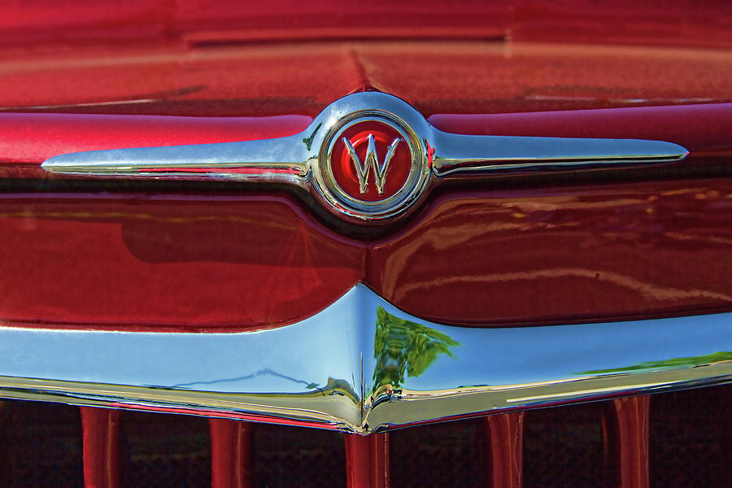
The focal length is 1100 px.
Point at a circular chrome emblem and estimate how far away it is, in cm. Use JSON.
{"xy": [372, 163], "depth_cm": 64.3}
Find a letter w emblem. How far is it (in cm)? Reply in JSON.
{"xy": [371, 163], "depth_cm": 64.3}
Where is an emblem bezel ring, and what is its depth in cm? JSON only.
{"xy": [405, 132], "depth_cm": 65.8}
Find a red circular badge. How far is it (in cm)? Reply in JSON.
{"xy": [371, 161], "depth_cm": 64.3}
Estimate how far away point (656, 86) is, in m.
0.732
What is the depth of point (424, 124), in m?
0.665
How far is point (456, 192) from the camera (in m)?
0.679
